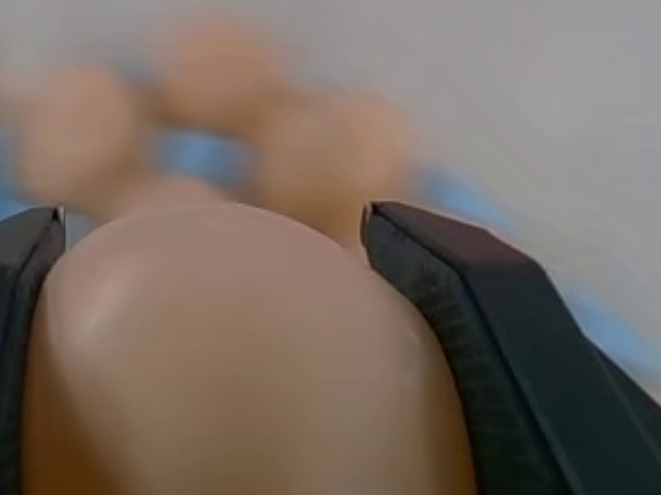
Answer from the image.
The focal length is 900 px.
Input: Next: the tan egg located at <252, 459> or pixel <184, 91>, which is closer to the camera?
Output: I'd say the tan egg located at <252, 459>.
Input: At what distance from the camera does pixel <41, 430> appear?
Output: It's about 6.9 cm away.
Input: Pixel <361, 141> and pixel <295, 233>: which one is nearer to the camera?
Output: Pixel <295, 233> is in front.
Input: Depth to pixel <73, 493>, please.
Output: Roughly 6.8 cm.
Input: If I drew a straight line from the tan egg located at <252, 459> to pixel <374, 236>, how long would it be?
Output: It's about 3.5 cm.
Input: Quick check: how far is pixel <184, 91> from pixel <41, 430>?
Output: Roughly 18.7 cm.
Input: What's the distance from my viewpoint to pixel <182, 450>?
Output: Pixel <182, 450> sits about 6.7 cm away.
